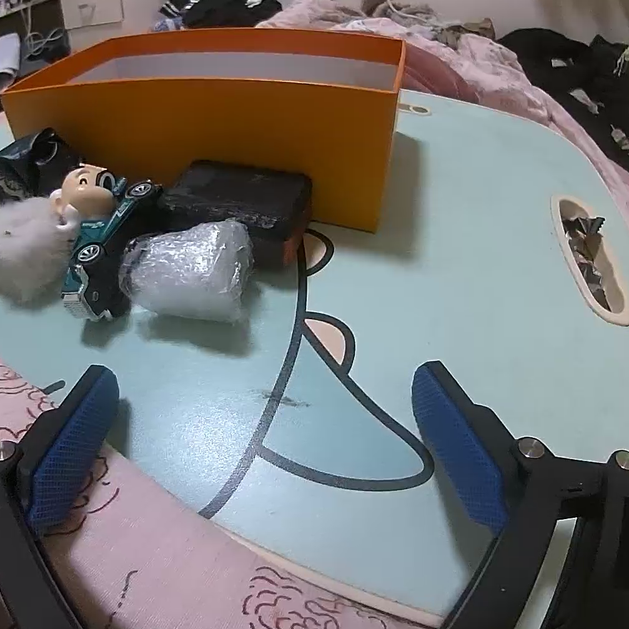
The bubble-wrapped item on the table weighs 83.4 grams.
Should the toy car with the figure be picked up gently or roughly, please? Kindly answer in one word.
Gently
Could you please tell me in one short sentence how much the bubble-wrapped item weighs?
The bubble-wrapped item weighs 83.4 grams.
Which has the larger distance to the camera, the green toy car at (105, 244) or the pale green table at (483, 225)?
pale green table
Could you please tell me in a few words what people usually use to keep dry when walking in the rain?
An umbrella or a raincoat
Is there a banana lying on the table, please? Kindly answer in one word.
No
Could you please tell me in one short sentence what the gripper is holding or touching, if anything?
The gripper is not holding anything.
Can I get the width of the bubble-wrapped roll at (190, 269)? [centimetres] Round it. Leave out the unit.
4
